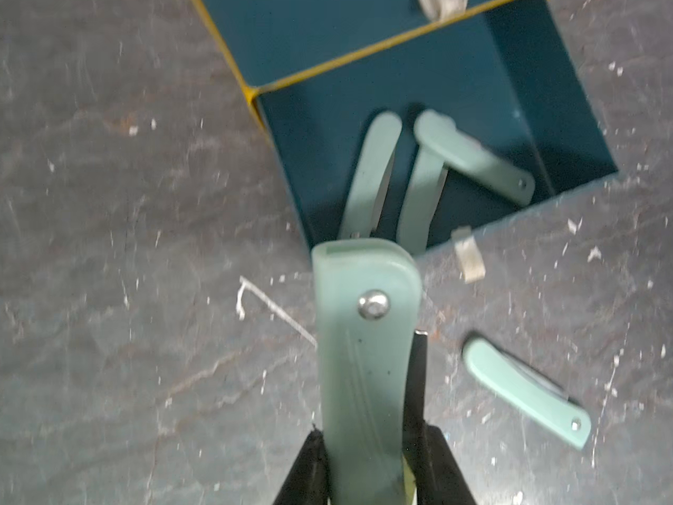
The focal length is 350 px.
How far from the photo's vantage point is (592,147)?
0.652 feet

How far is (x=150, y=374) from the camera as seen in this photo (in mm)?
245

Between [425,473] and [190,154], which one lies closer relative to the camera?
[425,473]

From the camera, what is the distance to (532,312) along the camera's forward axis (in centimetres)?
23.8

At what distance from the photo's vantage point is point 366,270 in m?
0.075

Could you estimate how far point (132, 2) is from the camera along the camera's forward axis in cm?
27.9

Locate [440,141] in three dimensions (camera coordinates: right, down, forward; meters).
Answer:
(0.072, -0.071, 0.237)

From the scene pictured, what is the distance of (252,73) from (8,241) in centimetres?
21.2

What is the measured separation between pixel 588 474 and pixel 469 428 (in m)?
0.087

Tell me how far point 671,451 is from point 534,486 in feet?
0.329

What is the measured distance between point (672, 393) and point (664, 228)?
112mm

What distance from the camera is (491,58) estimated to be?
0.841 ft

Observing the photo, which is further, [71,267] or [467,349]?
[71,267]

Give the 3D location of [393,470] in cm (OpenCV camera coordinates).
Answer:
(1.4, 4.7, 8.1)

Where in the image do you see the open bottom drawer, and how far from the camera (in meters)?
(575, 131), 0.207 meters

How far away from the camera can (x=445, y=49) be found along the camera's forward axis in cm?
26.0

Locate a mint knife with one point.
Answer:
[364, 383]

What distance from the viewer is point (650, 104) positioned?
0.252 meters

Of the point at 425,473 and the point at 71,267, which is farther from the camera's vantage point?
the point at 71,267
